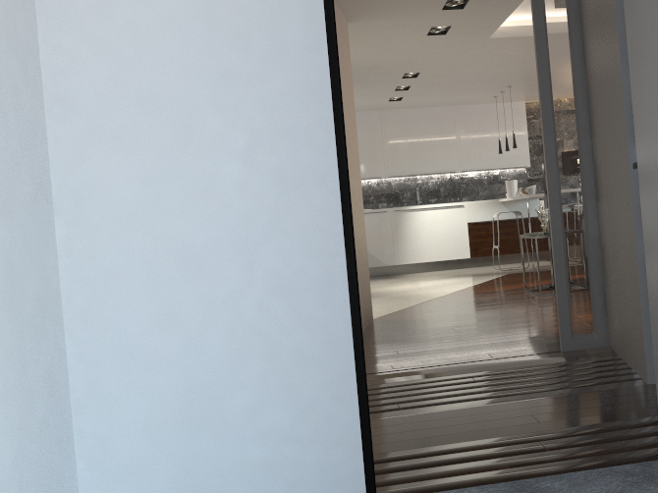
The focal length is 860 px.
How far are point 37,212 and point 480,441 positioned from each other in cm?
166

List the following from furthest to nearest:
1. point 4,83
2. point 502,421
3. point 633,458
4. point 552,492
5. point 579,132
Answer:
point 579,132
point 502,421
point 633,458
point 552,492
point 4,83

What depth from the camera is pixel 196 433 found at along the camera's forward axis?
8.26 ft

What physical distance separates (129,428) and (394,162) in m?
10.9

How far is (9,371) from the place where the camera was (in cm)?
207

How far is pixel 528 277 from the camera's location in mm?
10095

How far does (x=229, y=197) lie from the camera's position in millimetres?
2502

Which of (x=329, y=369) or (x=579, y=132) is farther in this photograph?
(x=579, y=132)

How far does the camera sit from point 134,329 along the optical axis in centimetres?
251

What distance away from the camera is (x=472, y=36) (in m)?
8.08

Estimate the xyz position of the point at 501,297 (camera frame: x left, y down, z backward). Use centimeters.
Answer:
(-163, 49, -812)

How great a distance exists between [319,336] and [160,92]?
808 mm

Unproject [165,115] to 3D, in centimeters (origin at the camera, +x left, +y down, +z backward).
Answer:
(44, -36, -250)

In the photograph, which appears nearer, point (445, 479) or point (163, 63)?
point (163, 63)

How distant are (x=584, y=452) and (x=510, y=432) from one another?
410 mm

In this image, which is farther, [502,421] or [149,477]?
[502,421]

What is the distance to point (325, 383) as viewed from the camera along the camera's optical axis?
99.2 inches

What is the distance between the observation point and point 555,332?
216 inches

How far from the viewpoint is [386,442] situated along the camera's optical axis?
3247 millimetres

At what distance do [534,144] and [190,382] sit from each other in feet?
38.6

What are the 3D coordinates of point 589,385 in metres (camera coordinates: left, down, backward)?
(-1.17, 0.63, -3.79)

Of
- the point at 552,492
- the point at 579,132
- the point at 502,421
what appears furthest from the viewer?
the point at 579,132

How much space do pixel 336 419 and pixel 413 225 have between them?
10.4 metres
